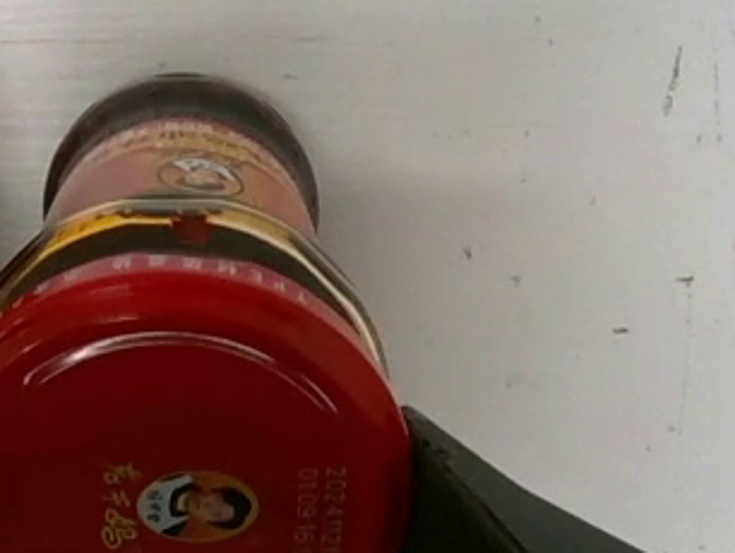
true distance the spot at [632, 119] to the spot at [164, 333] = 176mm.
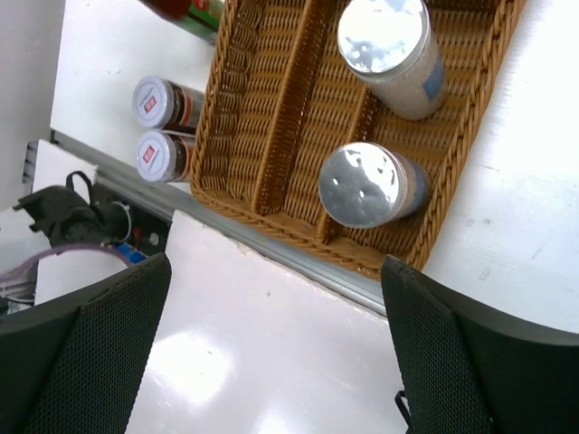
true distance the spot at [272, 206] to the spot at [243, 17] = 223mm.
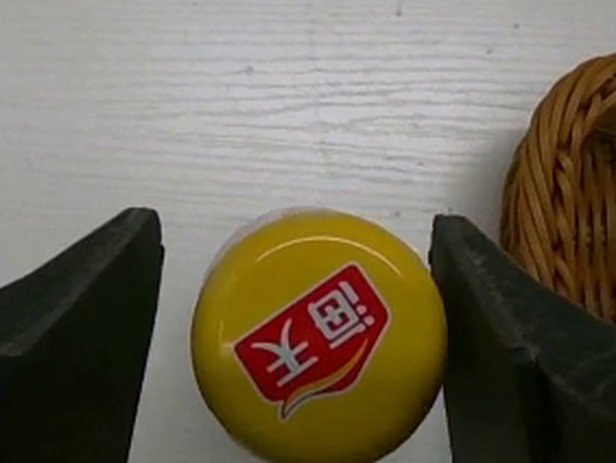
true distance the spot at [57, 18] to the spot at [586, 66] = 183mm.
